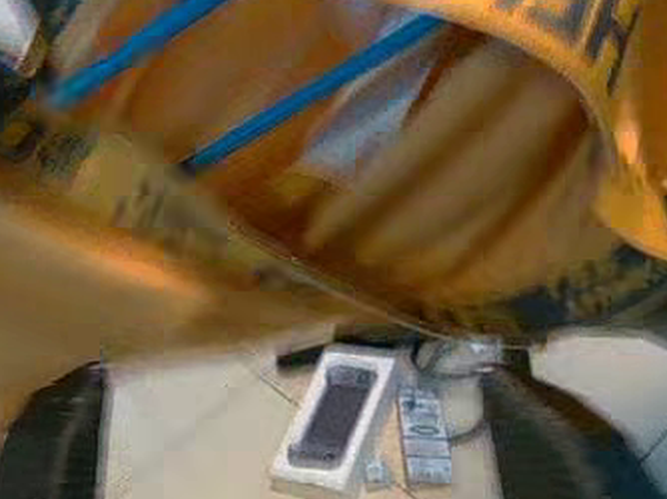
<question>Identify the one closer to the camera: the spot at (16, 182) or the spot at (396, 428). Use a full sentence.</question>
<answer>Of the spot at (396, 428) and the spot at (16, 182), the one nearer the lens is the spot at (16, 182).</answer>
<question>How far is the spot at (368, 472) from me, looking through this camera? Use a full sentence.</question>
<answer>The distance from the camera to the spot at (368, 472) comes out to 43.0in.</answer>
<question>Which object, the spot at (90, 88) or the spot at (318, 486), has more distance to the camera? Use a full sentence.</question>
<answer>Checking the spot at (90, 88) against the spot at (318, 486), the farther from the camera turns out to be the spot at (318, 486).</answer>
<question>Guess how far the spot at (118, 218) is from the lens. Use a full sentence.</question>
<answer>The depth of the spot at (118, 218) is 9.0in.</answer>
<question>What's the camera depth reading for the spot at (370, 426)? Use a full sentence.</question>
<answer>The spot at (370, 426) appears at a camera distance of 44.0in.</answer>
<question>From the spot at (370, 426), how far is the spot at (368, 472)? Use a full sentence.</question>
<answer>The spot at (370, 426) and the spot at (368, 472) sit about 2.5in from each other.</answer>
